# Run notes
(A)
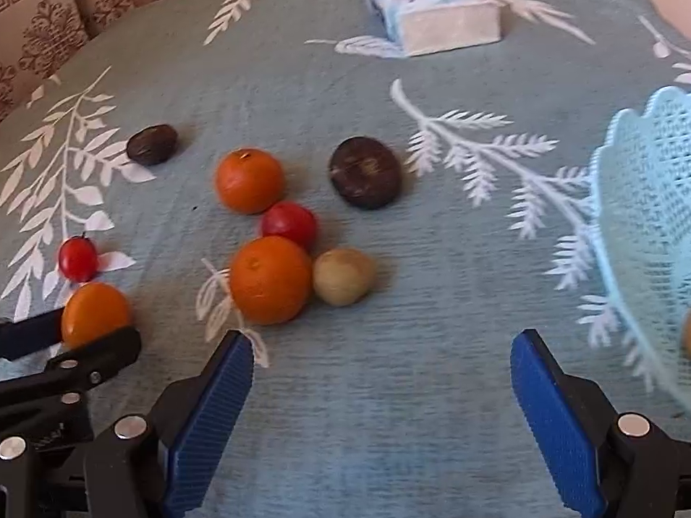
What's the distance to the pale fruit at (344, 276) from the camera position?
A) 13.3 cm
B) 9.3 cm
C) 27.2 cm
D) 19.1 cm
D) 19.1 cm
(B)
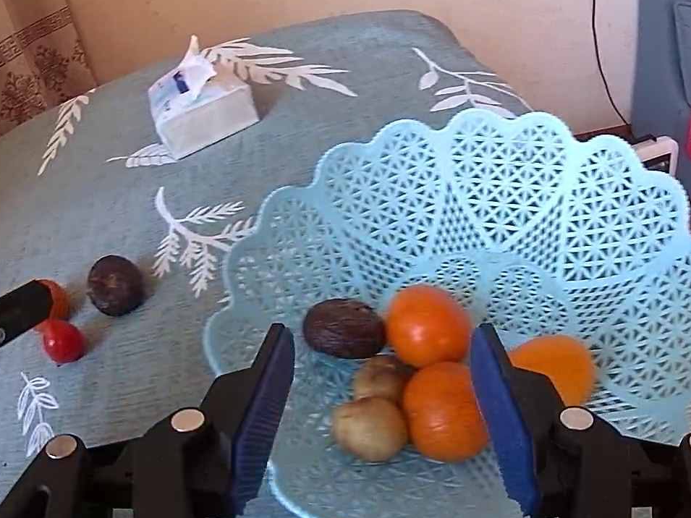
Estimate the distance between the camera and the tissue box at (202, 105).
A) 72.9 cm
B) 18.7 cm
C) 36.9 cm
C) 36.9 cm
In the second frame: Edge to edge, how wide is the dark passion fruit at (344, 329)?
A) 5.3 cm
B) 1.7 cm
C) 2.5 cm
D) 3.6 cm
D) 3.6 cm
